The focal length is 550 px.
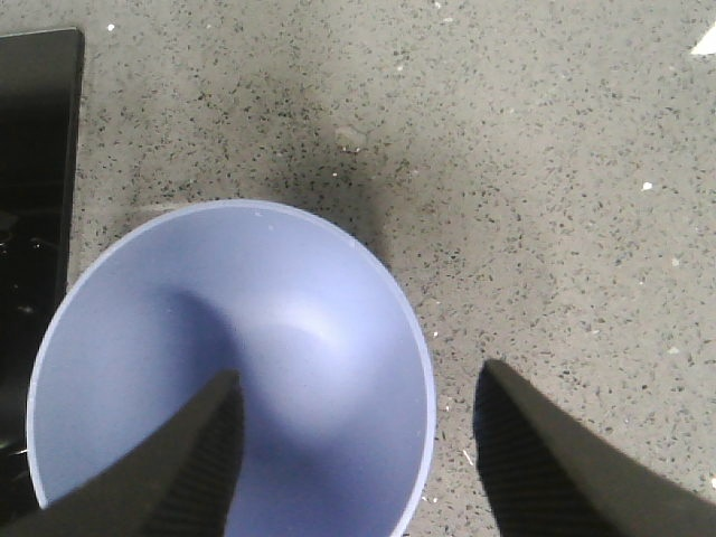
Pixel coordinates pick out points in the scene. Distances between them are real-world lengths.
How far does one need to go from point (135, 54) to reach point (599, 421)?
30.9 cm

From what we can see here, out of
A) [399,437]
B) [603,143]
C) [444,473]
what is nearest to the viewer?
[399,437]

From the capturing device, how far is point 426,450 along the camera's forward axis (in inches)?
7.13

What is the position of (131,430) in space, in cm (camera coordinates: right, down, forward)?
(-10.0, 7.5, 23.9)

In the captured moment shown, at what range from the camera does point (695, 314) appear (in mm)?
250

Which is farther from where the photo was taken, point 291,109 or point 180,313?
point 291,109

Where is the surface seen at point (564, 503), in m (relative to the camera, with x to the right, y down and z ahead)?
(0.027, 0.033, 0.073)

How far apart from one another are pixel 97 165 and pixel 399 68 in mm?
173

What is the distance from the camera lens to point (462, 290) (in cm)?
26.4

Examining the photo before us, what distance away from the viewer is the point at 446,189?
27.5cm

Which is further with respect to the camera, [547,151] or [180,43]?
[180,43]

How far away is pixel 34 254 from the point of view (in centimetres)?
29.2

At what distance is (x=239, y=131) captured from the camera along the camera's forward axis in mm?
296

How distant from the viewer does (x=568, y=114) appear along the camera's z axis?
10.90 inches

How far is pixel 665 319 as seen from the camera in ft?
0.82

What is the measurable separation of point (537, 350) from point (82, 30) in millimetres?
310

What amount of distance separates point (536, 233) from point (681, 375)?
0.290ft

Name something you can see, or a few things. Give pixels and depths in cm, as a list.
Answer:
- light blue bowl (302,324): 25.8 cm
